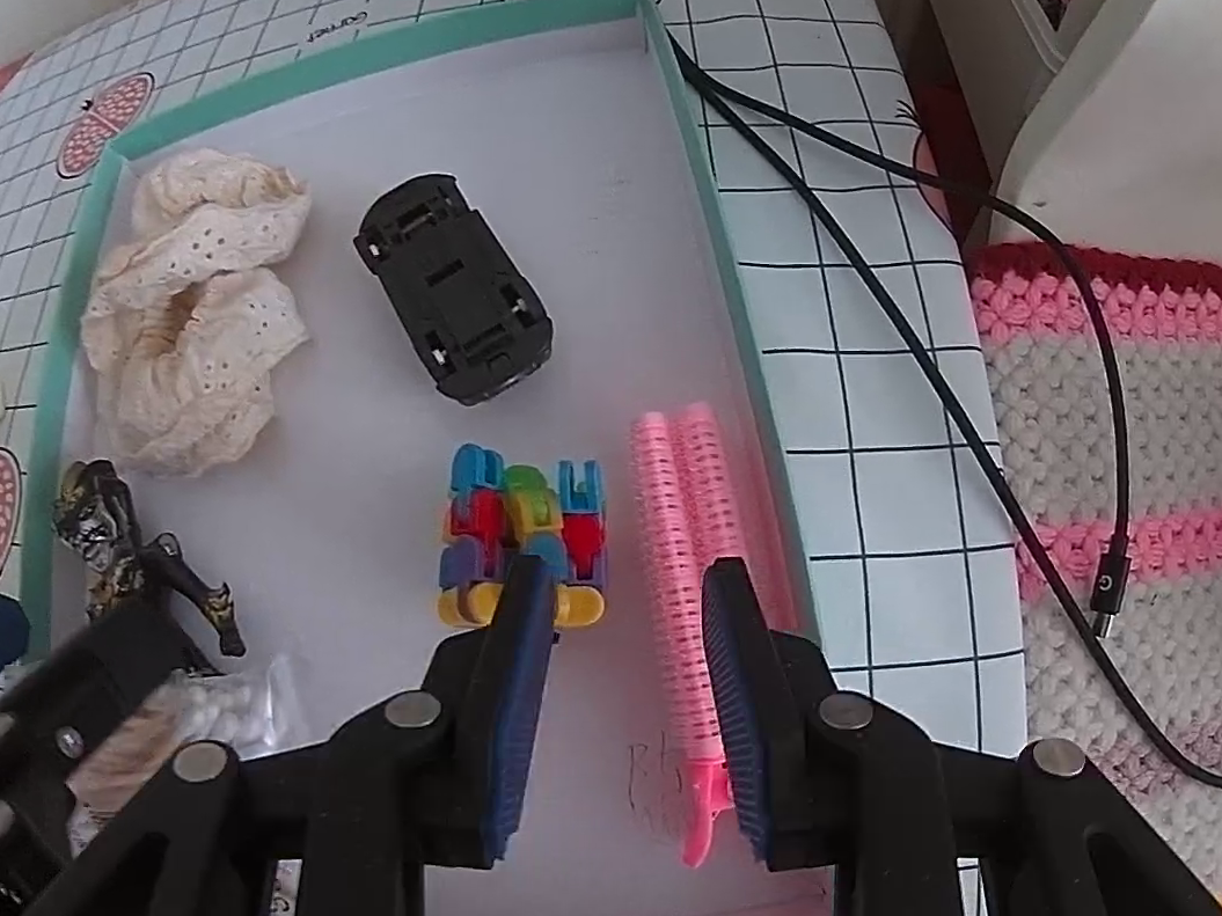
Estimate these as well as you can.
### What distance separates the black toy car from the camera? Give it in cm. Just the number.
17.8

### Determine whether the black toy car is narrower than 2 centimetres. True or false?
False

